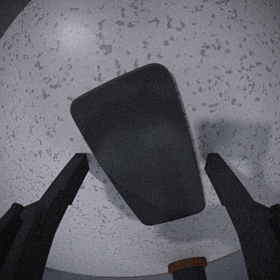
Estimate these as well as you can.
[INFO] the phone at (x=143, y=143) depth from viewpoint: 0.10 m
[INFO] est. distance the point at (x=279, y=65) to the phone at (x=143, y=143): 0.14 m
[INFO] 3D dist the point at (x=279, y=108) to the point at (x=222, y=253): 0.33 m
[INFO] camera-to-point at (x=30, y=172) distance: 0.13 m
[INFO] dist the point at (x=187, y=188) to the point at (x=218, y=239): 0.17 m
[INFO] estimated depth of the point at (x=279, y=65): 0.07 m
